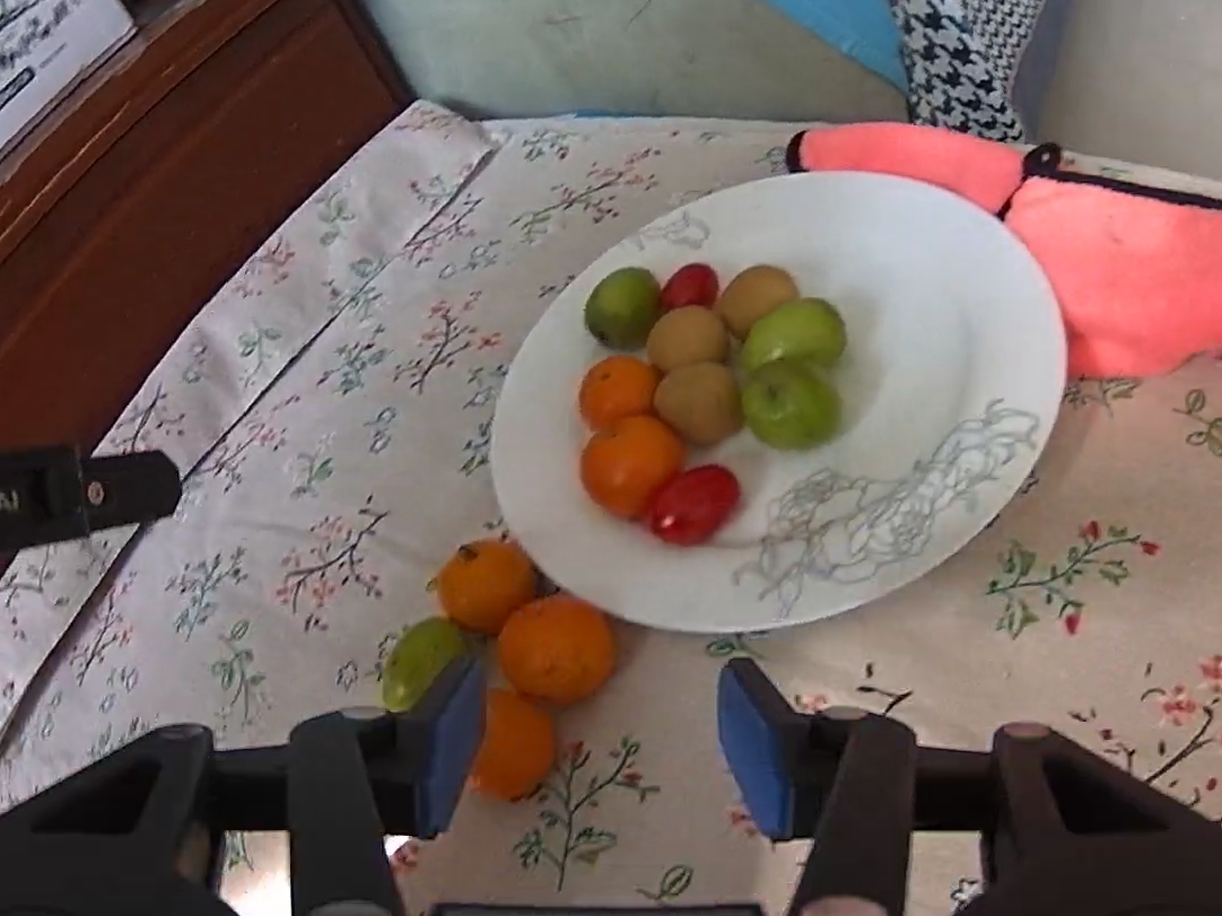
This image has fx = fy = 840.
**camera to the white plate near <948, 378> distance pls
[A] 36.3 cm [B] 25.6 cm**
B

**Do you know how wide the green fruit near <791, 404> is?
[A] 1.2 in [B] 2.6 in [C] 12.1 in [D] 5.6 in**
A

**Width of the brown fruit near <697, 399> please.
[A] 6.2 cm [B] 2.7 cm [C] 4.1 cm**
B

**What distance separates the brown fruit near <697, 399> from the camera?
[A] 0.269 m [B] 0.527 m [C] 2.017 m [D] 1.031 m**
A

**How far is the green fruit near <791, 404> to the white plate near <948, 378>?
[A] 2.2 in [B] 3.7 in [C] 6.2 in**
A

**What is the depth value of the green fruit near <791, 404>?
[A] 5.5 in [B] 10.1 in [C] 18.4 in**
B

